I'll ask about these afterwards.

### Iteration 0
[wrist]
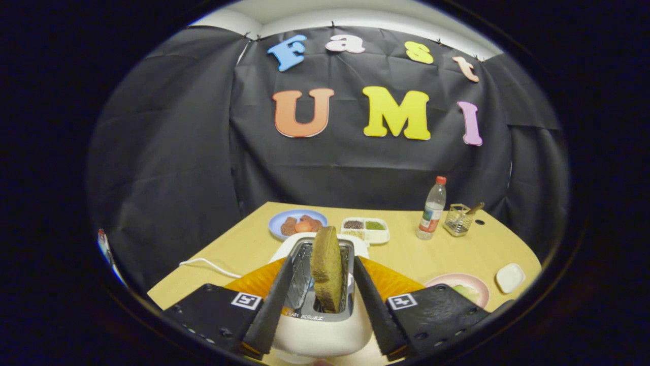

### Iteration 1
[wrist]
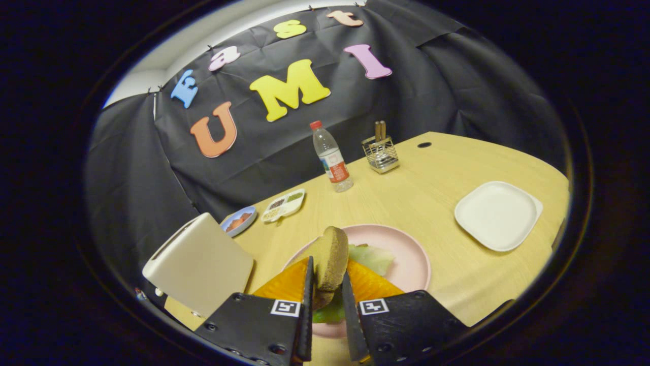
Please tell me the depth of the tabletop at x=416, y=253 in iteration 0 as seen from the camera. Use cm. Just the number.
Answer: 38.4
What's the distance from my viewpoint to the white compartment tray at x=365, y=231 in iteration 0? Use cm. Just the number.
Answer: 50.9
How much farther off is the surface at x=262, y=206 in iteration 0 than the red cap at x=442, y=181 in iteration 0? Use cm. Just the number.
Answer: 32.8
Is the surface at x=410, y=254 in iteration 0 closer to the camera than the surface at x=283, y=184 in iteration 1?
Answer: Yes
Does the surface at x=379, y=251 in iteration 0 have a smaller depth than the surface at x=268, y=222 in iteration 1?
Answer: Yes
